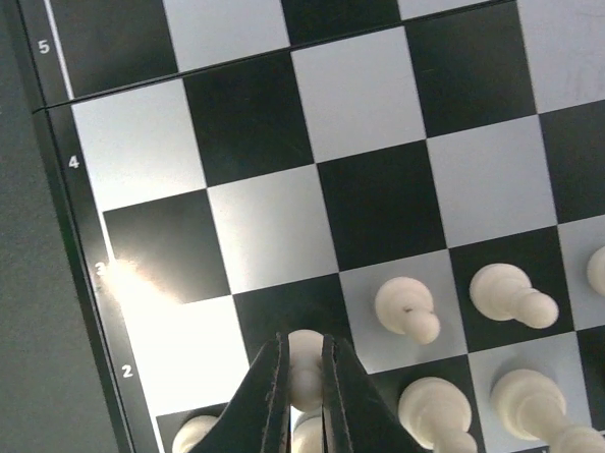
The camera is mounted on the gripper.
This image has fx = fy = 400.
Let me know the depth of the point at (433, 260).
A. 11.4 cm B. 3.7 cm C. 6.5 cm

A

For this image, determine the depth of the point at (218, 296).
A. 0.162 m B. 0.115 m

B

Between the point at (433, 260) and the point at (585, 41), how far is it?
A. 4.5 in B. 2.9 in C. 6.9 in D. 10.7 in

B

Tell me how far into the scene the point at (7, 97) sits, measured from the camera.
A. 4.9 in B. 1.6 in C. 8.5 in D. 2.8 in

A

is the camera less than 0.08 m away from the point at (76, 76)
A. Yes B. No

B

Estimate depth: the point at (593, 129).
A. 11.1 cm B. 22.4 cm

A

